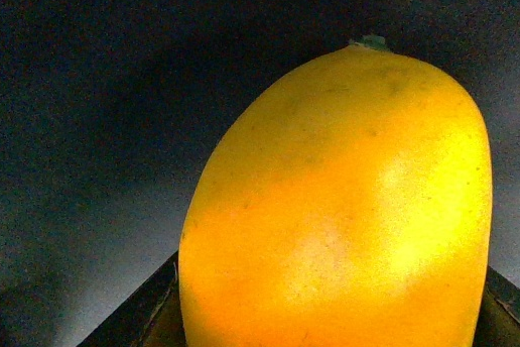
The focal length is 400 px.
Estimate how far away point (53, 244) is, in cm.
13.4
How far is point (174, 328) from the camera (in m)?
0.08
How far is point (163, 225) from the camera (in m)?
0.12
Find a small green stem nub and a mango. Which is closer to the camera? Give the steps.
Small green stem nub: at (372, 43), depth ≈ 9.1 cm
Mango: at (337, 235), depth ≈ 6.4 cm
Comparison: 6.4 < 9.1
Closer to the camera: mango
